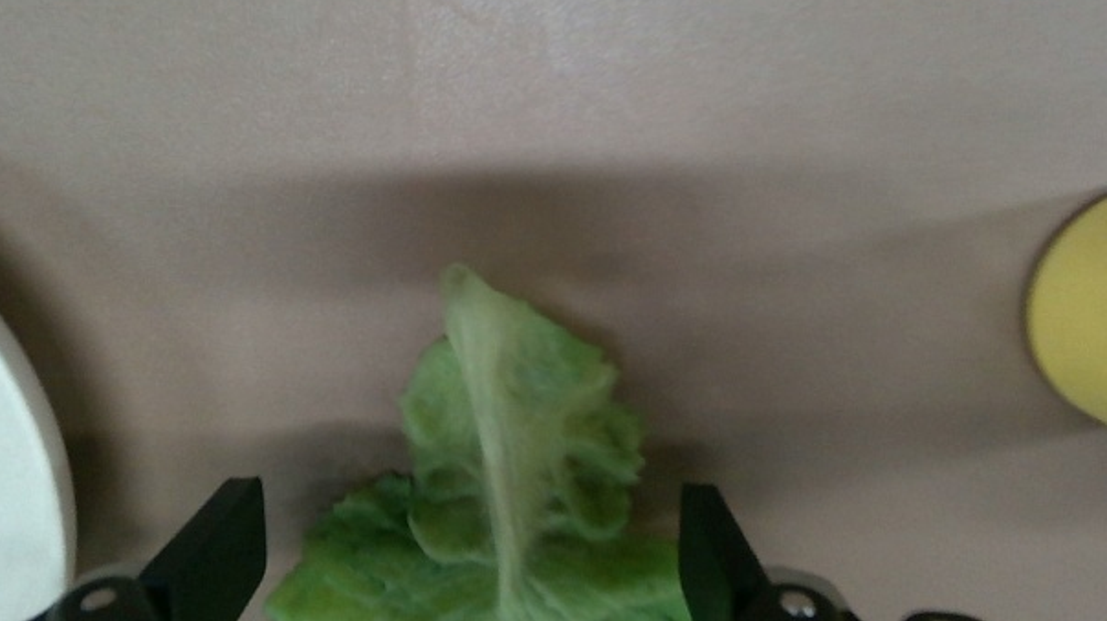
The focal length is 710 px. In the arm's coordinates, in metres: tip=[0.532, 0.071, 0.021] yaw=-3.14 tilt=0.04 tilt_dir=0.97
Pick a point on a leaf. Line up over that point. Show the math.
Leaf: at (506, 543)
Going straight down, the gripper lands at: (480, 483)
Error right in the image ≈ 0.006 m
Error up in the image ≈ -0.014 m
Image right, in the arm's axes = (cos(yaw), sin(yaw)) = (cos(-3.14), sin(-3.14)) = (-1.000, -0.002)
Image up, in the arm's axes = (-sin(yaw), cos(yaw)) = (0.002, -1.000)
Move = error right × image right + error up × image up = 0.006 × (-1.000, -0.002) + (-0.014) × (0.002, -1.000) = (-0.006, 0.014) m
Goal = tip + move = (0.532, 0.071) + (-0.006, 0.014) = (0.526, 0.085) m
Length of the move = √((-0.006)² + 0.014²) = 0.015 m
Already lined up (within 0.02 m)? 0.015 < 0.02, so yes
